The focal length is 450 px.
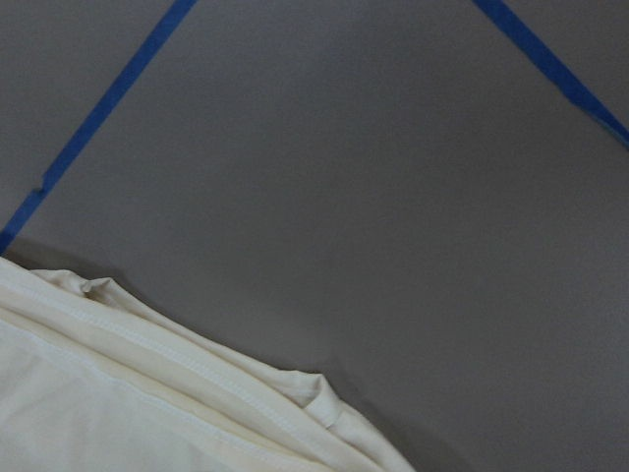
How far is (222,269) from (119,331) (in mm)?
83

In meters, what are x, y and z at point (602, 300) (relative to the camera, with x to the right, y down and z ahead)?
(0.157, 0.036, 0.247)

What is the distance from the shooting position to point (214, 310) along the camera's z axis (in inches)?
11.37

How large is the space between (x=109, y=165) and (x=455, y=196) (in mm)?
210

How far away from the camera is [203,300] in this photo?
28.9 cm

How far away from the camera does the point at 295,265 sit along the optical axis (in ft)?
0.90

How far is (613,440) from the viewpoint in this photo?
0.26m

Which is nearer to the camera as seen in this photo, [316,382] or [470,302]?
[470,302]

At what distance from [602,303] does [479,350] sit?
71 millimetres

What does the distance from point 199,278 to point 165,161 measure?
0.247ft

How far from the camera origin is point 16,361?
32.0 cm

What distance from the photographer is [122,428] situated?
0.31 meters

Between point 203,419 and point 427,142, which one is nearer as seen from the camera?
point 427,142

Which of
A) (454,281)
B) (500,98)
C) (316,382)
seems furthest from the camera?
(316,382)

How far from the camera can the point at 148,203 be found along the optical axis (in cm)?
28.4

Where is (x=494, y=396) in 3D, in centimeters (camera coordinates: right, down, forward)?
(10.5, 9.5, 26.7)

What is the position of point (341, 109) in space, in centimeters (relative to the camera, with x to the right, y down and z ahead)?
(1.4, -7.0, 25.5)

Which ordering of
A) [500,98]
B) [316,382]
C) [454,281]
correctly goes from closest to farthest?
[500,98] < [454,281] < [316,382]

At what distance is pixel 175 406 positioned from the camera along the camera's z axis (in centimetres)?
30.0

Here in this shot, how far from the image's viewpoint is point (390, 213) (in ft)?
0.85

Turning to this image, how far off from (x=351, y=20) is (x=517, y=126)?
0.346 ft

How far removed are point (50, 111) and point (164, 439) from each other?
22.5cm

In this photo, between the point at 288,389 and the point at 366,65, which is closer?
the point at 366,65
